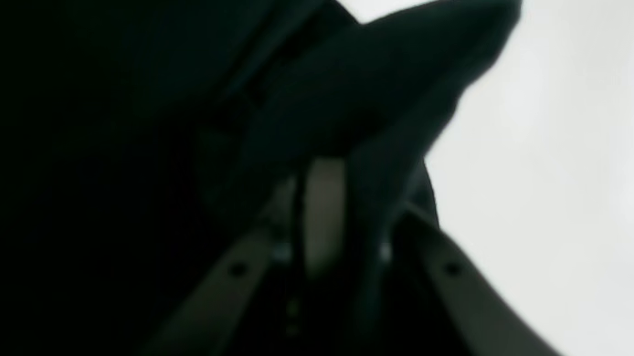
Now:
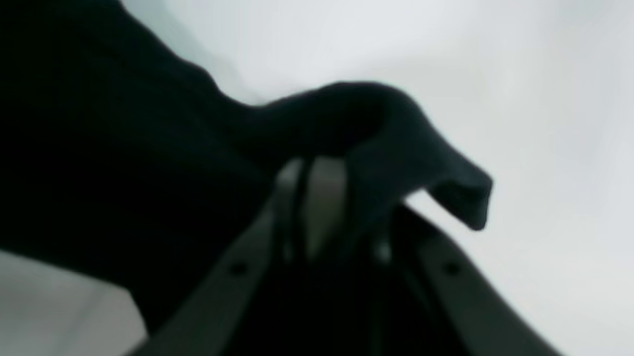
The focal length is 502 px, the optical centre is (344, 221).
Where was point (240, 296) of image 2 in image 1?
on the gripper
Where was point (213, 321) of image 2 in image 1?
on the gripper
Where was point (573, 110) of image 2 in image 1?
out of view
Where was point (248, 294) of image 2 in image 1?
on the gripper
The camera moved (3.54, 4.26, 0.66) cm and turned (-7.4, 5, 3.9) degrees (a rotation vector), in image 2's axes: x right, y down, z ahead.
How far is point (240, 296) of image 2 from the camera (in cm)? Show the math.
In image 1: it moves with the camera, so can't triangulate
Estimated depth ~ 8.0 cm
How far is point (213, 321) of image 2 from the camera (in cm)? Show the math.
In image 1: it moves with the camera, so can't triangulate
Estimated depth ~ 7.4 cm
